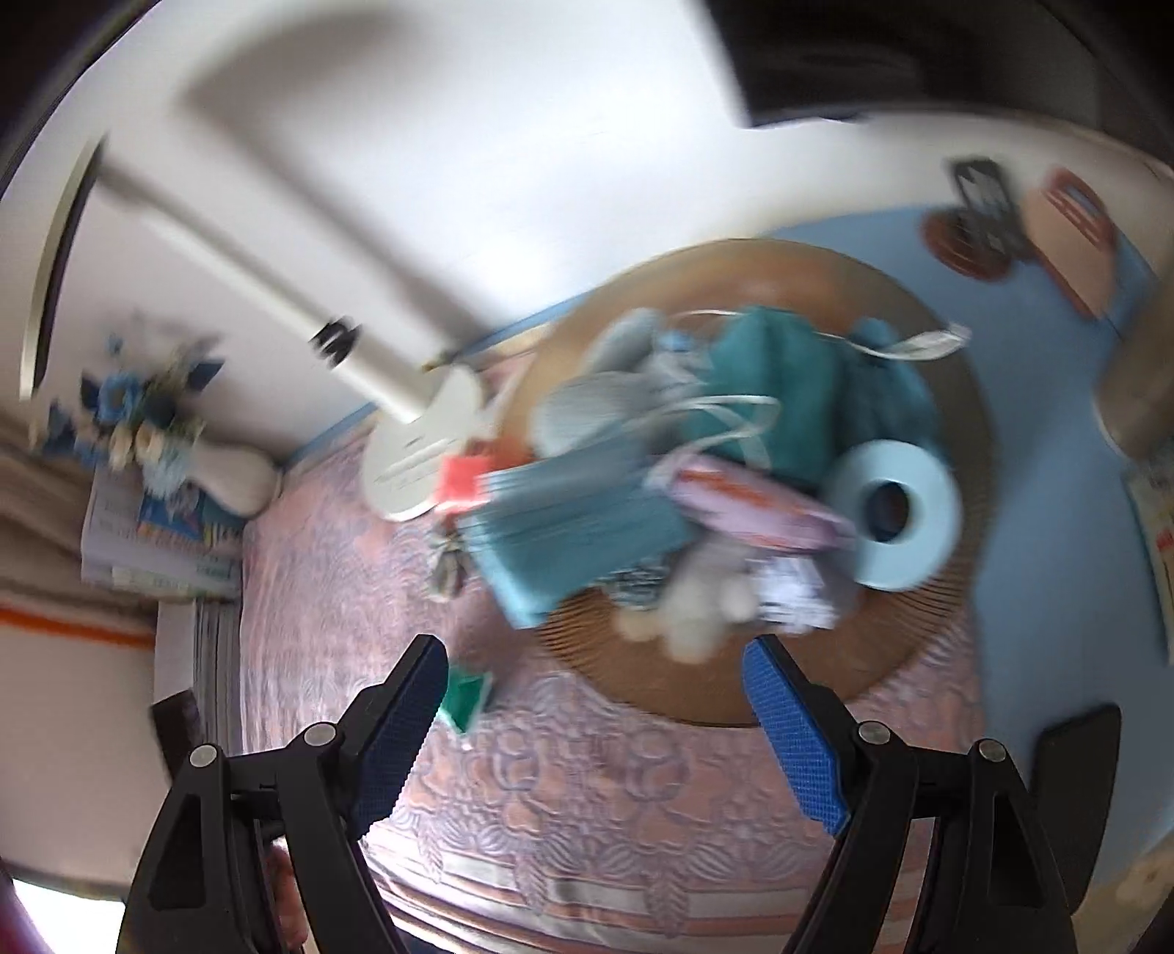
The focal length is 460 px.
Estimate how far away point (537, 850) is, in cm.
26.4
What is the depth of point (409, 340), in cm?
42.0
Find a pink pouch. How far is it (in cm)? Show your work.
Location: (735, 501)
Opposite edges: (748, 544), (776, 482)
Size in pixels = √((776 − 748)² + (544 − 482)²) = 68 px
Physical size ≈ 2.9 cm
Depth = focal length × physical size ÷ size in pixels = 460 × 2.9 ÷ 68 = 19.6 cm
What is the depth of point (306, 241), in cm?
28.0
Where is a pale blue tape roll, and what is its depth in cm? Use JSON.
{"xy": [919, 551], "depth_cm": 16.6}
